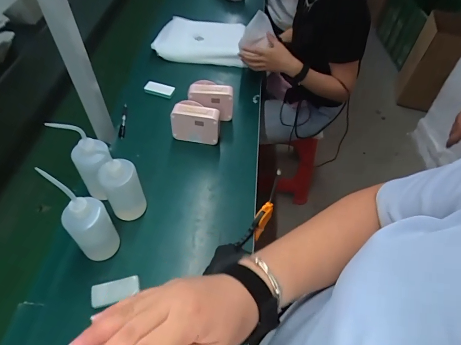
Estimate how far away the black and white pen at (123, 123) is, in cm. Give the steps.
Edges: (125, 104), (121, 138)
Actual size parallel to the image plane ~ 10.3 cm
Apparent size = sqrt((125 - 121)**2 + (138 - 104)**2) = 34 px
Focal length ~ 310 px
Depth = focal length * actual size / apparent size = 310 * 10.3 / 34 = 93.9 cm
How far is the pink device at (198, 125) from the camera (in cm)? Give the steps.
Edges: (170, 123), (219, 123)
Actual size parallel to the image plane ~ 13.5 cm
Apparent size = 219 - 170 = 49 px
Depth = focal length * actual size / apparent size = 310 * 13.5 / 49 = 85.4 cm
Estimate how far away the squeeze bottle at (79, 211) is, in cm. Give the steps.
Edges: (34, 167), (112, 256)
Actual size parallel to the image plane ~ 22.7 cm
Apparent size = sqrt((112 - 34)**2 + (256 - 167)**2) = 118 px
Depth = focal length * actual size / apparent size = 310 * 22.7 / 118 = 59.6 cm
